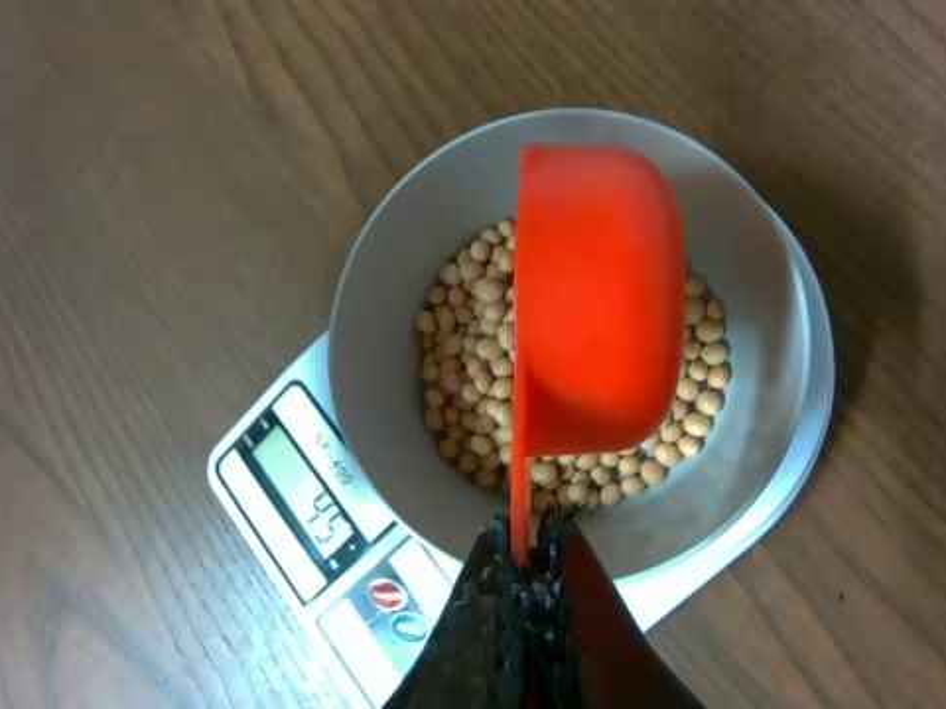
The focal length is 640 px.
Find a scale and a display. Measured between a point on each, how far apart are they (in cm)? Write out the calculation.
Scale: pixel (363, 578), depth ~ 23.2 cm
Display: pixel (314, 509), depth ~ 23.9 cm
Offset across the image ~ 3.1 cm
Depth offset = 23.9 - 23.2 = 0.7 cm
Straight-line distance = sqrt(offset across the image**2 + depth offset**2) = sqrt(3.1**2 + 0.7**2) = 3.2 cm
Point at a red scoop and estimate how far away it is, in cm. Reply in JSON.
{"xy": [600, 243], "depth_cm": 10.1}
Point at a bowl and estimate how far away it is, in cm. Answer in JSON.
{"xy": [450, 197], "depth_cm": 18.3}
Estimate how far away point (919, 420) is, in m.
0.210
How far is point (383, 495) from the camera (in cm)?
16.3
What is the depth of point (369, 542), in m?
0.232
